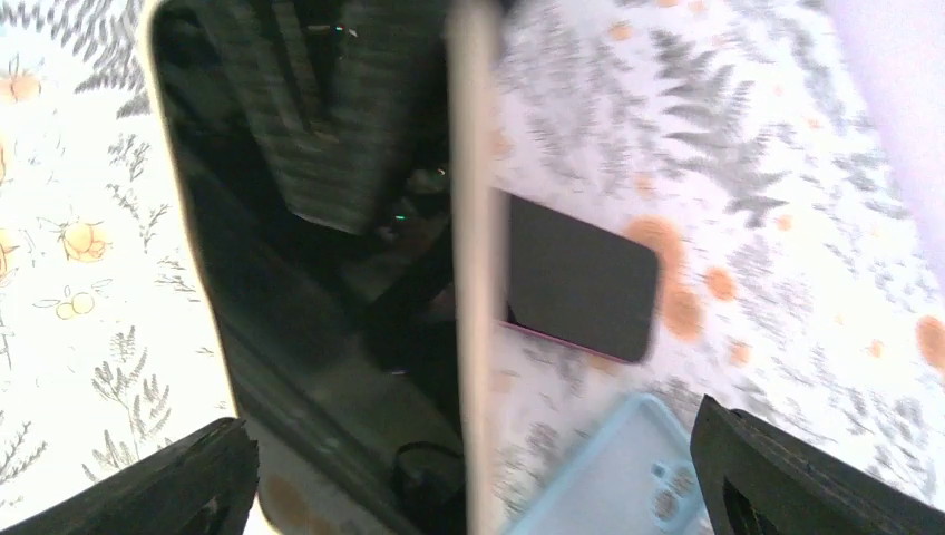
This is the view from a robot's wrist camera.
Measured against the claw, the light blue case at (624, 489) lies right.
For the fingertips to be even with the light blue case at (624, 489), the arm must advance 12 cm.
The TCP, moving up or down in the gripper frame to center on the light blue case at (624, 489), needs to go 15 cm down.
